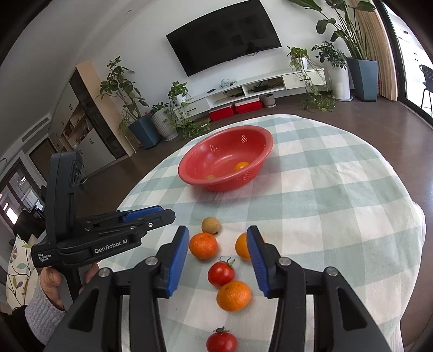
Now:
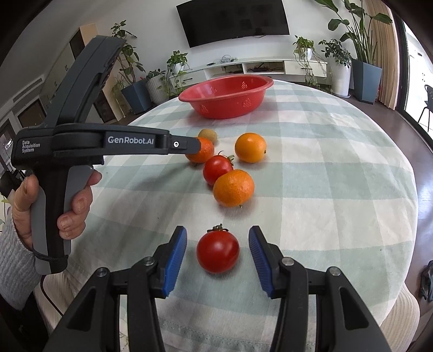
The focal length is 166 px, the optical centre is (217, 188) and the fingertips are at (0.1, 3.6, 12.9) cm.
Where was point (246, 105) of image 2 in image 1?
[247, 177]
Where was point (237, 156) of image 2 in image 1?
[239, 254]
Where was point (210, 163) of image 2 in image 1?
[213, 270]
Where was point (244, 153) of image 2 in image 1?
[244, 256]
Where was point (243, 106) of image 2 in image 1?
[244, 179]
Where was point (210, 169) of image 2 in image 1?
[214, 275]
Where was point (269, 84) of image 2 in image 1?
[268, 149]
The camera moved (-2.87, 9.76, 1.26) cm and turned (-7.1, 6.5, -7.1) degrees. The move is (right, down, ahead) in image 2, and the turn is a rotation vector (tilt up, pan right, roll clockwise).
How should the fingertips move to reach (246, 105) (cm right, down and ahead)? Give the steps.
In image 1: (247, 177)
Lens distortion: too large to triangulate
Depth ≈ 26.5 cm
Right of the camera ≈ 5.2 cm
Down from the camera ≈ -14.6 cm
Offset = (right, down, depth) - fingertips = (5.2, -14.6, 26.5) - (0.1, 3.6, 12.9) = (5.1, -18.2, 13.6) cm
Would the fingertips close on that exact spot? no
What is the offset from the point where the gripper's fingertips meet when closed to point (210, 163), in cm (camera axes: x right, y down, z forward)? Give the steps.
In image 1: (213, 270)
Lens distortion: too large to triangulate
Depth ≈ 17.0 cm
Right of the camera = (x - centre x) × depth / focal length = (210 - 217) × 17.0 / 166 = -0.7 cm
Down from the camera = (y - centre y) × depth / focal length = (163 - 188) × 17.0 / 166 = -2.6 cm
Offset = (right, down, depth) - fingertips = (-0.7, -2.6, 17.0) - (0.1, 3.6, 12.9) = (-0.8, -6.2, 4.1) cm
Would the fingertips close on that exact spot? no
